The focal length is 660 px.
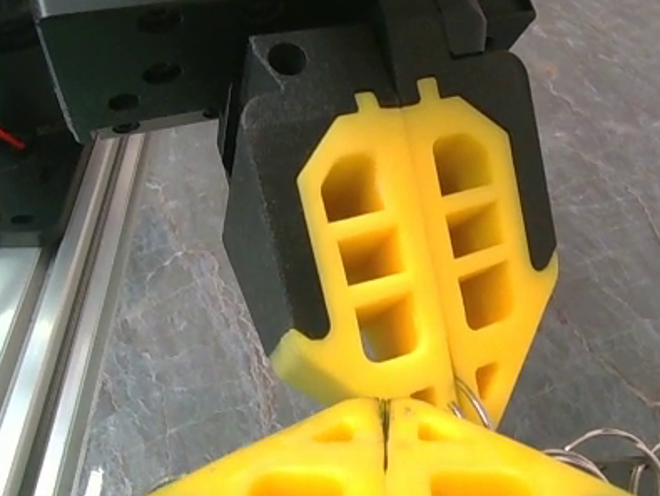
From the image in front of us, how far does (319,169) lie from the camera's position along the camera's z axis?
0.335 feet

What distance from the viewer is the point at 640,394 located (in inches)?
11.29

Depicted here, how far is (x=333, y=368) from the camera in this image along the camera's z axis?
0.105m

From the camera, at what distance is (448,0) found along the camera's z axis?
10.9cm

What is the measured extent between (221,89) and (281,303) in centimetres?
4.7

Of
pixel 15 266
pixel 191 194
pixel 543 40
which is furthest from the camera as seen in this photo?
pixel 543 40

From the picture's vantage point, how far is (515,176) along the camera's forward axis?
0.371 feet

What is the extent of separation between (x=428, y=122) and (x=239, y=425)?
0.655ft

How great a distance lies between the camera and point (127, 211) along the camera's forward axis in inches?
14.02

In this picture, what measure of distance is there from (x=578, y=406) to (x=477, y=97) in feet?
0.703

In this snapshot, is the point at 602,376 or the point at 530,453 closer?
the point at 530,453

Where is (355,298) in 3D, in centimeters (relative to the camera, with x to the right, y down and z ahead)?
(0.4, 0.8, 10.5)

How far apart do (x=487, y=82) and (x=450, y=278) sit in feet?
0.114

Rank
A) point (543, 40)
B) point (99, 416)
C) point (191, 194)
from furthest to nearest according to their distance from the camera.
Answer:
point (543, 40) → point (191, 194) → point (99, 416)

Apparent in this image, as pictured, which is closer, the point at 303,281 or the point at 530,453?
the point at 530,453

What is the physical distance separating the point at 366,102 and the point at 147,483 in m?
0.205

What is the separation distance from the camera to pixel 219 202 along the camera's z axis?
36.2 cm

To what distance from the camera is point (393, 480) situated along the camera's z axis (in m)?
0.070

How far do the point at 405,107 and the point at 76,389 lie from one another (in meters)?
0.231

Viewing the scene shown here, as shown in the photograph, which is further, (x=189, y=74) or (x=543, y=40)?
(x=543, y=40)

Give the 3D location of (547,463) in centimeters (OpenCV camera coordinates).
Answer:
(2.4, 2.4, 7.2)

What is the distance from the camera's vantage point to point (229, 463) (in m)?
0.076

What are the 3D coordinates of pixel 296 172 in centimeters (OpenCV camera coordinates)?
(-0.5, -1.2, 10.1)
